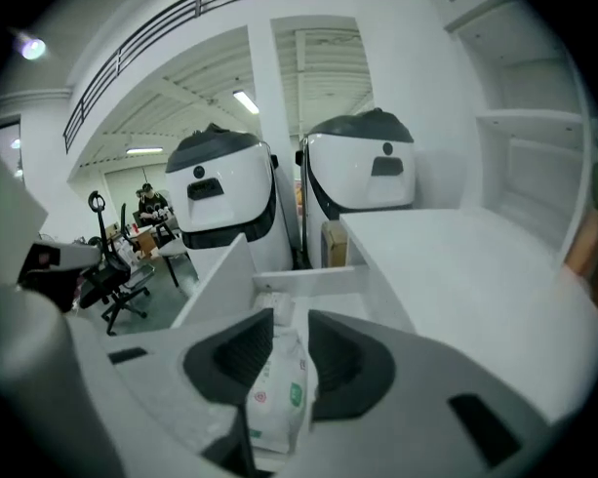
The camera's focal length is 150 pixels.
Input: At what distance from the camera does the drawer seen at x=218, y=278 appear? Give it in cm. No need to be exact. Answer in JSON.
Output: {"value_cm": 21}
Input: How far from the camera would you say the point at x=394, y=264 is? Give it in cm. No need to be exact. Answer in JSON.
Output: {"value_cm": 15}
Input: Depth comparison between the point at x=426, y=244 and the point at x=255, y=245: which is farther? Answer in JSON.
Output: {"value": "point at x=255, y=245"}
